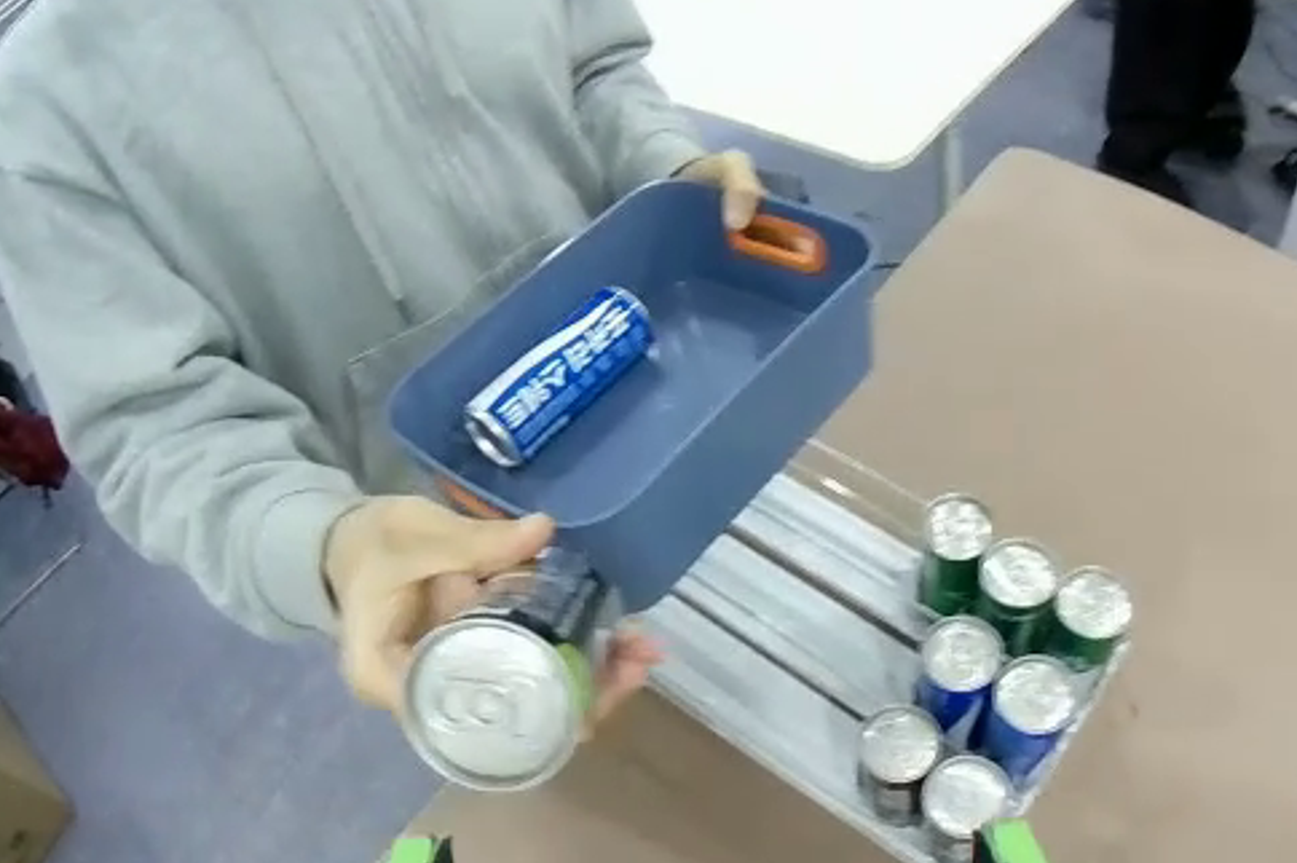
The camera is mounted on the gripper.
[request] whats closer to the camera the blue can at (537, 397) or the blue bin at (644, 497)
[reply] the blue bin
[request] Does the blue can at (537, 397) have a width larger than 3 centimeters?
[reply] yes
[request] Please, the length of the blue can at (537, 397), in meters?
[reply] 0.142 meters
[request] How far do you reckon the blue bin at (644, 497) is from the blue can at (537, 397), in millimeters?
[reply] 162 millimeters
